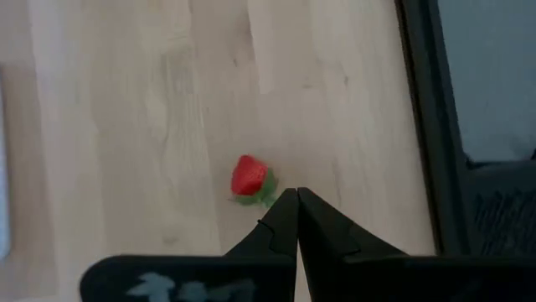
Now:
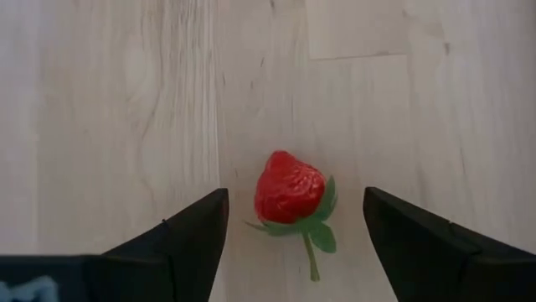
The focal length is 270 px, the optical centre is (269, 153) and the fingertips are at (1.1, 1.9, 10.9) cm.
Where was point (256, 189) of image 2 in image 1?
[231, 177]
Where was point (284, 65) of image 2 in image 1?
[245, 98]
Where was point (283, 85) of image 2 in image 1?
[245, 111]
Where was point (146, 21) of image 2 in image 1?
[155, 78]
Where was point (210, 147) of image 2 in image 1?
[203, 153]
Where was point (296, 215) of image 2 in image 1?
[254, 191]
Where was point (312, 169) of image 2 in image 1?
[262, 163]
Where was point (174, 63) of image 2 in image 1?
[176, 104]
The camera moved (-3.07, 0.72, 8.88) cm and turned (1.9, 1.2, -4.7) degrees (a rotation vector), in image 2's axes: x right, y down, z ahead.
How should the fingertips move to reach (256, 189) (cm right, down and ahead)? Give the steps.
In image 1: (231, 177)
Lens distortion: small
Without the rotation = (231, 177) rotated by (-1.9, -1.2, 4.7) degrees = (223, 183)
Parallax in x = 223 - 256 = -33 px
Pixels from centre = 223 - 269 = -46 px
Depth = (focal length × move right - pixels from centre × move ahead) / parallax = (270 × (-3.07) - (-46) × 8.88) / (-33) = (-828.9 - (-408.48)) / (-33) = -420.42 / (-33) = 12.7 cm
Right of the camera = (x - centre x) × depth / focal length = (256 - 269) × 12.7 / 270 = -0.6 cm
Down from the camera = (y - centre y) × depth / focal length = (189 - 153) × 12.7 / 270 = 1.7 cm
From the fingertips = (right, down, depth) - fingertips = (-0.6, 1.7, 12.7) - (1.1, 1.9, 10.9) = (-1.7, -0.2, 1.8) cm
Between the fingers? no
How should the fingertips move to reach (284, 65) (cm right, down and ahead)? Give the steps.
In image 1: (245, 98)
Lens distortion: small
Without the rotation = (245, 98) rotated by (-1.9, -1.2, 4.7) degrees = (244, 105)
Parallax in x = 244 - 284 = -40 px
Pixels from centre = 244 - 269 = -25 px
Depth = (focal length × move right - pixels from centre × move ahead) / parallax = (270 × (-3.07) - (-25) × 8.88) / (-40) = (-828.9 - (-222)) / (-40) = -606.9 / (-40) = 15.2 cm
Right of the camera = (x - centre x) × depth / focal length = (284 - 269) × 15.2 / 270 = 0.8 cm
Down from the camera = (y - centre y) × depth / focal length = (65 - 153) × 15.2 / 270 = -5.0 cm
From the fingertips = (right, down, depth) - fingertips = (0.8, -5.0, 15.2) - (1.1, 1.9, 10.9) = (-0.3, -6.9, 4.3) cm
Between the fingers? no
